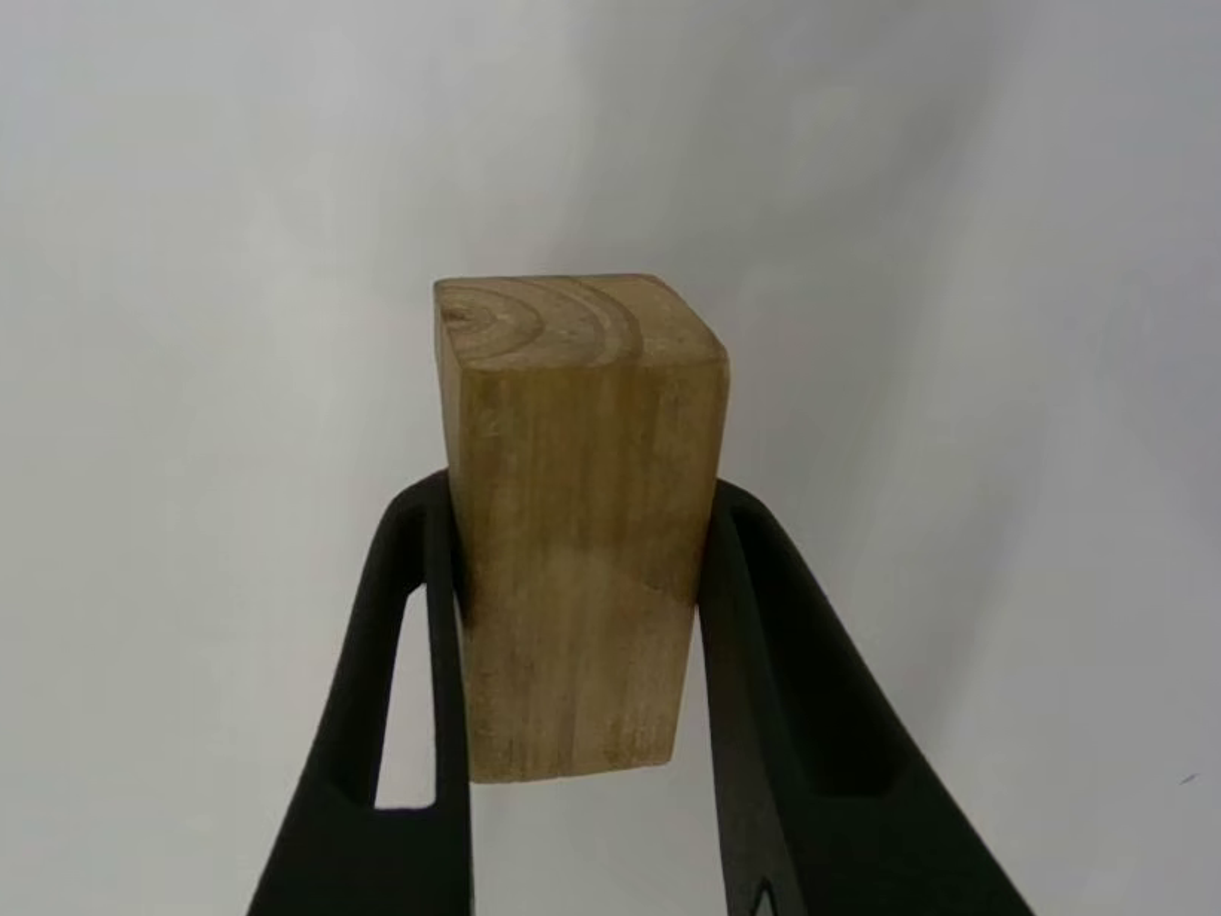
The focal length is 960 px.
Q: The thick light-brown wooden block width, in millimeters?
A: 28 mm, roughly.
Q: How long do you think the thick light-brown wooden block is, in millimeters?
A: Somewhere around 62 mm.
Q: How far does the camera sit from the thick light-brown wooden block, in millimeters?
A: About 99 mm from the camera.
